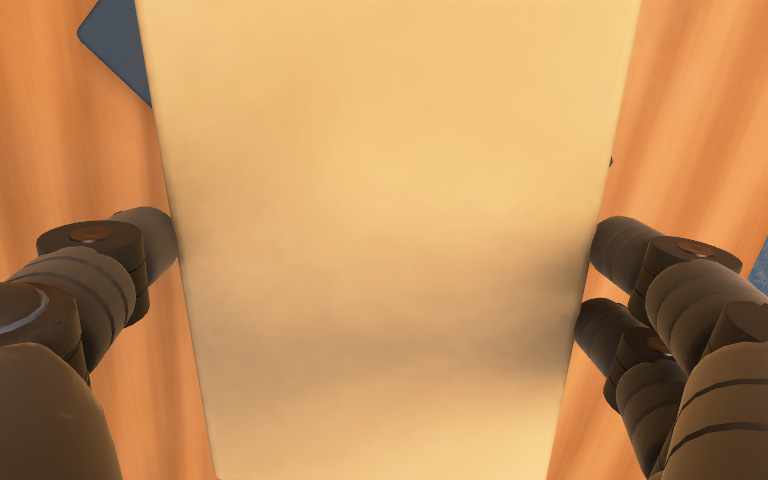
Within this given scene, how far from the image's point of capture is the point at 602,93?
0.128 meters

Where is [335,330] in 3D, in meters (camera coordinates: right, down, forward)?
(-0.017, 0.032, 0.159)

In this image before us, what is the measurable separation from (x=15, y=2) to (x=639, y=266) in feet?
1.141

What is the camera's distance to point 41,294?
0.089 meters

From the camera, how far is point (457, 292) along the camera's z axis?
0.152 metres

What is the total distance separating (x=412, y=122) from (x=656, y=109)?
21.6cm

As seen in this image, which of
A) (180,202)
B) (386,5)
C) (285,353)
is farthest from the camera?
(285,353)

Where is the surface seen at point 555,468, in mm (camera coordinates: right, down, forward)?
(147, 196, 386)

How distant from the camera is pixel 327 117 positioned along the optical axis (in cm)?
13.2

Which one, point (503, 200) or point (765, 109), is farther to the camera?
point (765, 109)

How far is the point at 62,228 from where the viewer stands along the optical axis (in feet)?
0.406

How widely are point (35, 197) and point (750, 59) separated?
0.459 metres

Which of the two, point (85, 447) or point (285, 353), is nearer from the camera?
point (85, 447)

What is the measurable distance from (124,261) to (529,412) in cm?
14.7

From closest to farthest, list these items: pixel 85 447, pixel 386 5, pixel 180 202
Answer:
pixel 85 447
pixel 386 5
pixel 180 202

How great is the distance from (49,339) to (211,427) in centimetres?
11.1

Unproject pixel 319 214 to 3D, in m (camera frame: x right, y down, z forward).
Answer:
(-0.021, -0.008, 0.143)

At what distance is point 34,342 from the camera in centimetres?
7.9

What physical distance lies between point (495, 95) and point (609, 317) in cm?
8.1

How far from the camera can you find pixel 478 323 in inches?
6.17

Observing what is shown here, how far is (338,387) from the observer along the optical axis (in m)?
0.168

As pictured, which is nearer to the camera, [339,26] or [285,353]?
[339,26]

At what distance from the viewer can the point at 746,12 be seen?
25.2cm
